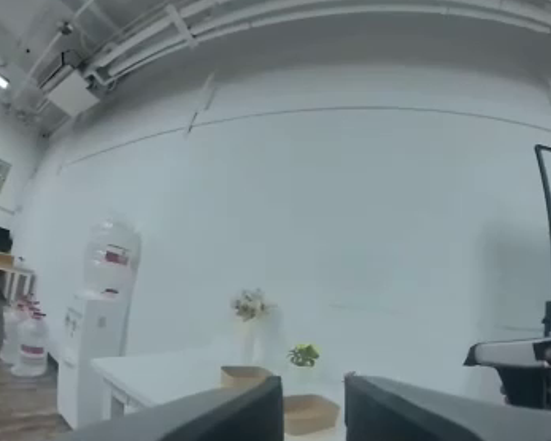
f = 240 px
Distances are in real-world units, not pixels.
From the spot at pixel [412, 140], how far is the spot at pixel [461, 219]? Tell me briefly. Answer: It comes to 487 millimeters.
what depth is the spot at pixel [294, 51] at
Tell me briefly. Answer: Its depth is about 1822 millimeters.
Let me know the depth of the spot at pixel [461, 219]. Tell me briefly. Answer: Estimated at 861 millimeters.
